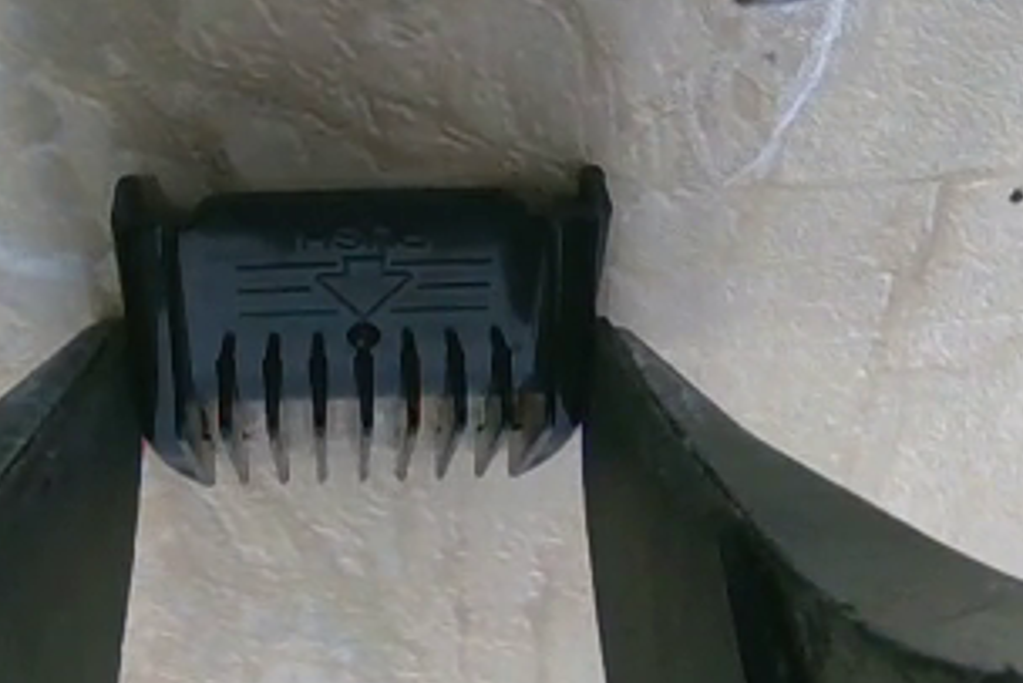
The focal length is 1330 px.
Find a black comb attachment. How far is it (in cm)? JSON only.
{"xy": [355, 331], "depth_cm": 14.1}
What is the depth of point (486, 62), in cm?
13.0
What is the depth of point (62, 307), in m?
0.147
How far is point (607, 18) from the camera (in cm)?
12.8
